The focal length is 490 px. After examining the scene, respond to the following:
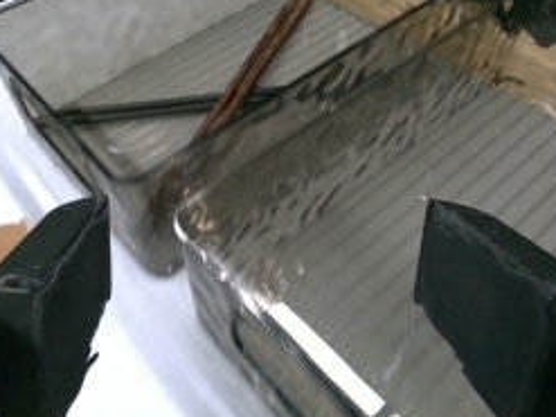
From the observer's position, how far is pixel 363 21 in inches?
14.43

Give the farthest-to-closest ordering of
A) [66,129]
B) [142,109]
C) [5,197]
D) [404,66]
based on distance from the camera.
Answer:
1. [142,109]
2. [5,197]
3. [404,66]
4. [66,129]

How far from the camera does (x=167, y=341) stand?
0.22 meters

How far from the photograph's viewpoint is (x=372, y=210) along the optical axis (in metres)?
0.27

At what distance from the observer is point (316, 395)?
14.8 cm

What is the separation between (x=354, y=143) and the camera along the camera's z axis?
238mm

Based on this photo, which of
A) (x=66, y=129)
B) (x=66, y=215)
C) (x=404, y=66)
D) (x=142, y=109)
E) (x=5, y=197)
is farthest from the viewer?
(x=142, y=109)

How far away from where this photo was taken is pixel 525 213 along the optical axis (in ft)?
0.88

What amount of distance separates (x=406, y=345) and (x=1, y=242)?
19.8 centimetres

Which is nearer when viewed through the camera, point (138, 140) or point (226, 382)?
point (226, 382)

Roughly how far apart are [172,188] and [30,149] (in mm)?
150

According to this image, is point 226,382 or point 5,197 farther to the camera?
point 5,197

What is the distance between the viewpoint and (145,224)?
0.656ft

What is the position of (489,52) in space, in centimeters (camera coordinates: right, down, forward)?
(11.6, -8.7, 28.5)

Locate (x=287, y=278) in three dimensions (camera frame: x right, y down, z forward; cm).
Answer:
(0.4, 3.3, 24.0)

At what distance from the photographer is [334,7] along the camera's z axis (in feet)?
1.24

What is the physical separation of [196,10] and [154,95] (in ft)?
0.25

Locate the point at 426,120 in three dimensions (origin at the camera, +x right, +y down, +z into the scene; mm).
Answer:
(82, -50, 286)

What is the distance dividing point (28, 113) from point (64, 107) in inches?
2.03

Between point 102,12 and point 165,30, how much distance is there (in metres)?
0.05

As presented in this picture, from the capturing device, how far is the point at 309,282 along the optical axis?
0.24 m

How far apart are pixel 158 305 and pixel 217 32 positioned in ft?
0.71

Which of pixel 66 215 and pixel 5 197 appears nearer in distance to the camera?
pixel 66 215
